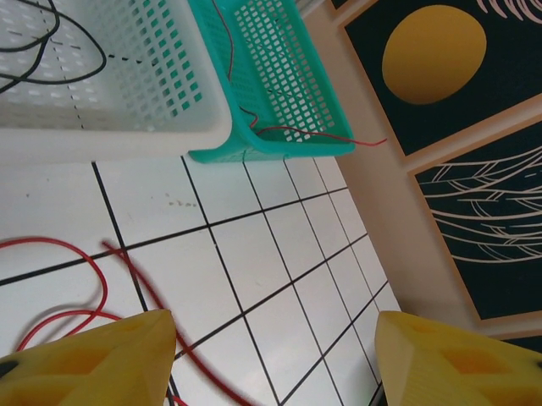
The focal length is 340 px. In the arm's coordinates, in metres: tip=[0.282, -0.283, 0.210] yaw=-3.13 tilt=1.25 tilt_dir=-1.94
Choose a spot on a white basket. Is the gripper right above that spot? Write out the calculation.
White basket: at (157, 101)
Where the gripper would land: (31, 386)
Gap right in the image ≈ 0.002 m
Gap up in the image ≈ 0.222 m
Image right, in the arm's axes = (cos(yaw), sin(yaw)) = (cos(-3.13), sin(-3.13)) = (-1.000, -0.012)
Image up, in the arm's axes = (-sin(yaw), cos(yaw)) = (0.012, -1.000)
Move = gap right · image right + gap up · image up = 0.002 · (-1.000, -0.012) + 0.222 · (0.012, -1.000) = (0.001, -0.222) m
Target = tip + move = (0.282, -0.283) + (0.001, -0.222) = (0.283, -0.505) m
Distance to move = √(0.001² + (-0.222)²) = 0.222 m
Lined up (within 0.02 m)? 0.222 ≥ 0.02, so no
